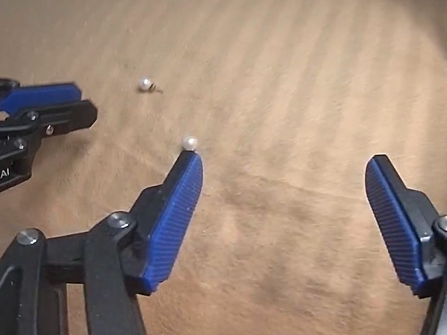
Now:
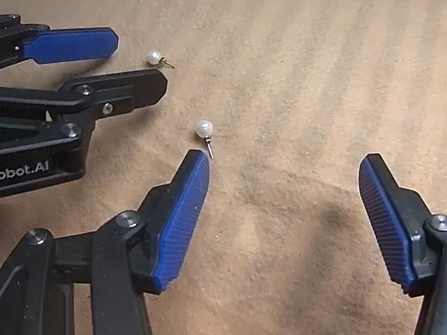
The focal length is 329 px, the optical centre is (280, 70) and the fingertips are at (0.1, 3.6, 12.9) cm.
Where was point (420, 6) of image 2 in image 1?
[374, 30]
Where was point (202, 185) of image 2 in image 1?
[195, 186]
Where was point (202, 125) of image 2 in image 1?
[188, 140]
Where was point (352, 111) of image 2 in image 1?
[313, 125]
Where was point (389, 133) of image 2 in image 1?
[344, 143]
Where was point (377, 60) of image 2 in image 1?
[335, 81]
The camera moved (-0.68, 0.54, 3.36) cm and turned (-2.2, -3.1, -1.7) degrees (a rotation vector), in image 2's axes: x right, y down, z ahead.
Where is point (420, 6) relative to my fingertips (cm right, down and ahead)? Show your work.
Same point in image 1: (374, 30)
Lens distortion: too large to triangulate
Depth by eye: about 19.4 cm
Right of the camera: about 8.9 cm
Down from the camera: about -4.1 cm
Offset = (right, down, depth) - fingertips = (8.9, -4.1, 19.4) - (0.1, 3.6, 12.9) = (8.8, -7.7, 6.5) cm
Would closing now pinch that exact spot? no
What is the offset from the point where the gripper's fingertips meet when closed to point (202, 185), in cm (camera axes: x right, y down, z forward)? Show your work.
Same point in image 1: (195, 186)
Lens distortion: too large to triangulate
Depth by eye: about 11.0 cm
Right of the camera: about -2.8 cm
Down from the camera: about 4.1 cm
Offset = (right, down, depth) - fingertips = (-2.8, 4.1, 11.0) - (0.1, 3.6, 12.9) = (-2.9, 0.5, -1.9) cm
Would closing now pinch that exact spot? maybe
